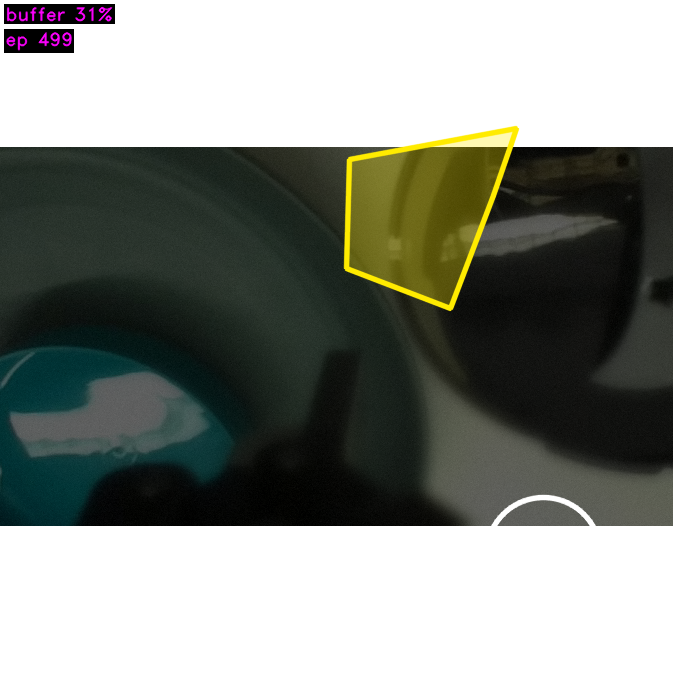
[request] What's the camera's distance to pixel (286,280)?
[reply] about 27.5 centimetres
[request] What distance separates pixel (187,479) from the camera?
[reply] about 11.5 centimetres
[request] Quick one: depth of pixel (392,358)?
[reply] about 25.9 centimetres
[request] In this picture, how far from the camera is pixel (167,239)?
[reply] about 27.5 centimetres
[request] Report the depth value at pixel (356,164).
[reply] about 25.4 centimetres
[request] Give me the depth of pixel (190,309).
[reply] about 28.9 centimetres
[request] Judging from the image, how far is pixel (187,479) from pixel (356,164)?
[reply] about 16.0 centimetres
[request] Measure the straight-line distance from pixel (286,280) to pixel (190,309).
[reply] about 3.9 centimetres
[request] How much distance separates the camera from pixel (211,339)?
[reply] about 29.5 centimetres
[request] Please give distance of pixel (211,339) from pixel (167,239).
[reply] about 4.1 centimetres
